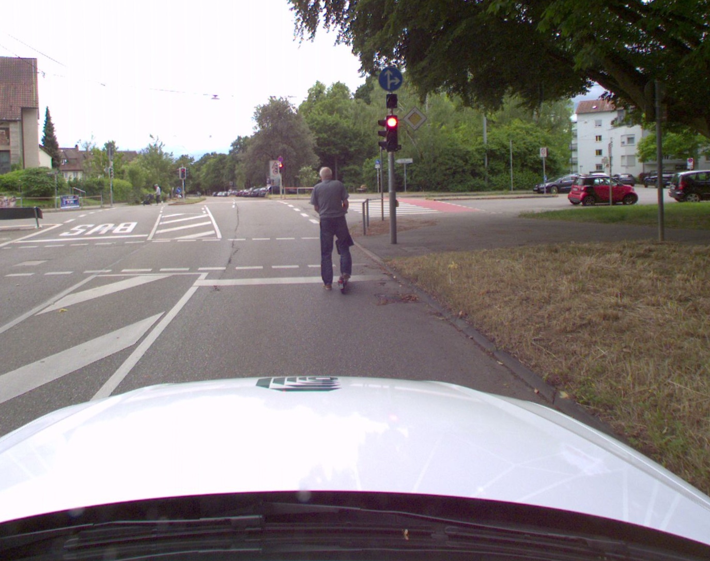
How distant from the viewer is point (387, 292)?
746 cm

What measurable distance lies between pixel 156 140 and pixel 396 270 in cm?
5753

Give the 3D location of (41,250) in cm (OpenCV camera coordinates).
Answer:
(-812, -69, 1210)

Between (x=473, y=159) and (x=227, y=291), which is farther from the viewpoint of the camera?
(x=473, y=159)

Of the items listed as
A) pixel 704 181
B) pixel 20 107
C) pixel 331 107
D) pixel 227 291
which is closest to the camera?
pixel 227 291

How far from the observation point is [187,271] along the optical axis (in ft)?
29.2

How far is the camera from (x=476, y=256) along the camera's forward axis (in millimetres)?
8206

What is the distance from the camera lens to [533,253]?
834 centimetres

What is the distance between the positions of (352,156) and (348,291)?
5684cm

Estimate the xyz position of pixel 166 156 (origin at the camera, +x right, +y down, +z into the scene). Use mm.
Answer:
(-23265, -14732, 57621)

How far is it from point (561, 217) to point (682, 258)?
973 cm

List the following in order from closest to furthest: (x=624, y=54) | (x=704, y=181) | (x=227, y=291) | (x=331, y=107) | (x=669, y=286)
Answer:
(x=669, y=286)
(x=227, y=291)
(x=624, y=54)
(x=704, y=181)
(x=331, y=107)

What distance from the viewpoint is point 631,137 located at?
6880 centimetres

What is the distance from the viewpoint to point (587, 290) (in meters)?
5.76

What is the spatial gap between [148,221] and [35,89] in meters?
33.2

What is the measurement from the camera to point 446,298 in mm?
6360

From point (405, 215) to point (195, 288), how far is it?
51.8 feet

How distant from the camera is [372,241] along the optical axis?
13076 millimetres

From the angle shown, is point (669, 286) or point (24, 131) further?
point (24, 131)

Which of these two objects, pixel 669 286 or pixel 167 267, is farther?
pixel 167 267

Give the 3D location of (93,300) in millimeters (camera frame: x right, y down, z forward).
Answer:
(-3604, 292, 6633)

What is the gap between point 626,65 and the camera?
1409cm

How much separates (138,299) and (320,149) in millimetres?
54825
